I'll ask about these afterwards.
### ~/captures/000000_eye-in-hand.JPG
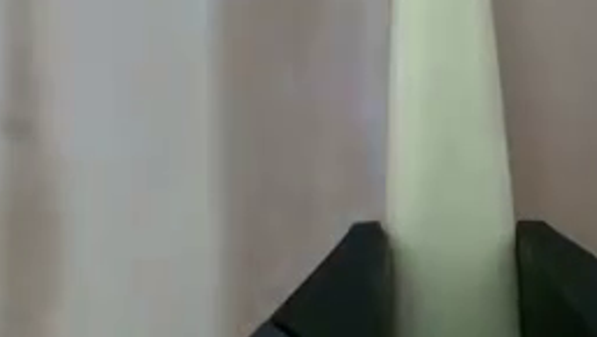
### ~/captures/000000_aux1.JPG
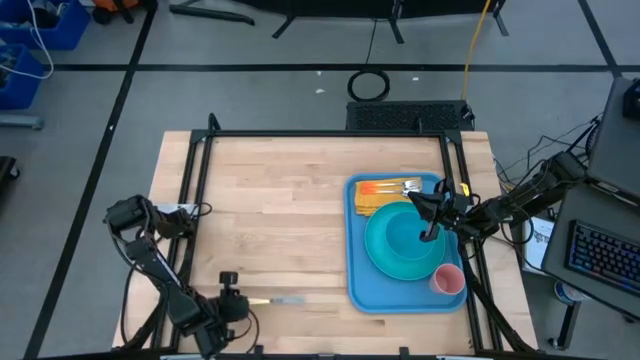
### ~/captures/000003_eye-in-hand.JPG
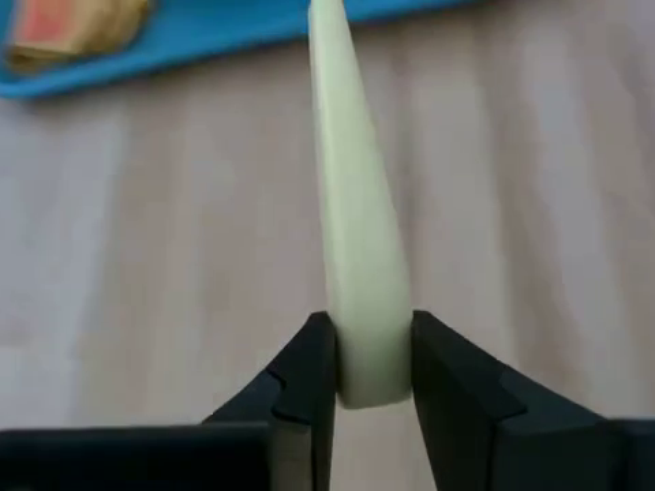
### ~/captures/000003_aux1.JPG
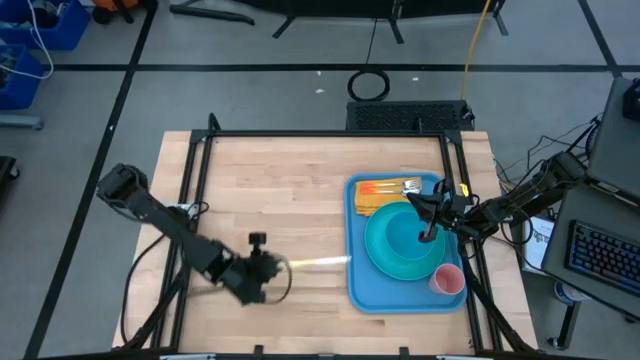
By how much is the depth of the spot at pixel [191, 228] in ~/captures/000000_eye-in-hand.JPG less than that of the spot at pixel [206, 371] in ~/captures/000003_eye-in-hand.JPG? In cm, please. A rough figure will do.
8 centimetres
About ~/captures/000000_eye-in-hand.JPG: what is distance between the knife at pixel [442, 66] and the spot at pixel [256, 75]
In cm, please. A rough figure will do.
approximately 4 centimetres
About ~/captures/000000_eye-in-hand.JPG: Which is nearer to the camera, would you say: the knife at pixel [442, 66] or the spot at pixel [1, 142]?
the knife at pixel [442, 66]
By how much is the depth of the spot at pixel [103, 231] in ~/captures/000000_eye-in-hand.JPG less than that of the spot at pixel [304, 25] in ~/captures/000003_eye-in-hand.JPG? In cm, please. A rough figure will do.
11 centimetres
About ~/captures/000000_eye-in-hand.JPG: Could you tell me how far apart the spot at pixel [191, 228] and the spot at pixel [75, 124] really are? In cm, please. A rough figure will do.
approximately 3 centimetres
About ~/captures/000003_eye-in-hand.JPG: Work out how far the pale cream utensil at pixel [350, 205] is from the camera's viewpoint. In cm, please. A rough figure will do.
approximately 11 centimetres
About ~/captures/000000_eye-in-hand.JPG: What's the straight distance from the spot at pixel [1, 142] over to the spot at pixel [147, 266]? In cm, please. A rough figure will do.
approximately 4 centimetres
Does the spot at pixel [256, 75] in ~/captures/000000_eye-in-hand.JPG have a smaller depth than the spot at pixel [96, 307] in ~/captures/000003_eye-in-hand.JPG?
yes
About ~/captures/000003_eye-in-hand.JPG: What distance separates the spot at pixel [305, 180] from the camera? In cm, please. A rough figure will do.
approximately 25 centimetres
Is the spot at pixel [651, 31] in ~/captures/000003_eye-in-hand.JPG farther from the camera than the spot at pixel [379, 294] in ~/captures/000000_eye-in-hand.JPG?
yes
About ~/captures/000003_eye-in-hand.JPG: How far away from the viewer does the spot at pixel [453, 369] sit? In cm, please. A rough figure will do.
approximately 7 centimetres
